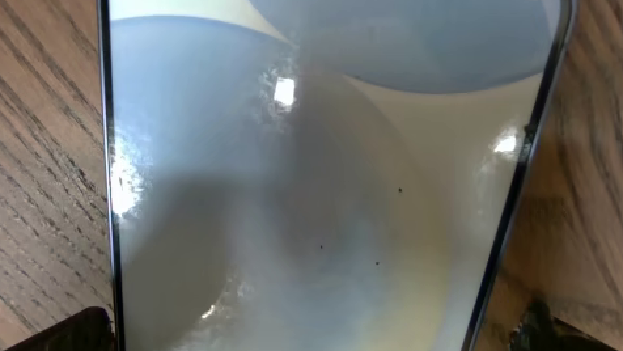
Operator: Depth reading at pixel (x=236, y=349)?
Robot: 100 millimeters.
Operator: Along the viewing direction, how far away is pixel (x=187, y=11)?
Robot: 76 millimeters.
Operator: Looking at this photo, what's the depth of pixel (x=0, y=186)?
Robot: 98 millimeters.
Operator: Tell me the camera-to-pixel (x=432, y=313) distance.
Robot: 94 millimeters.
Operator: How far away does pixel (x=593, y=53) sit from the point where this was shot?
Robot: 78 millimeters.
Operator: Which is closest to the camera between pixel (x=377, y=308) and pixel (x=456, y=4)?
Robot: Pixel (x=456, y=4).
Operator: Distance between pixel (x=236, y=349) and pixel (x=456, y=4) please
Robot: 87 millimeters.
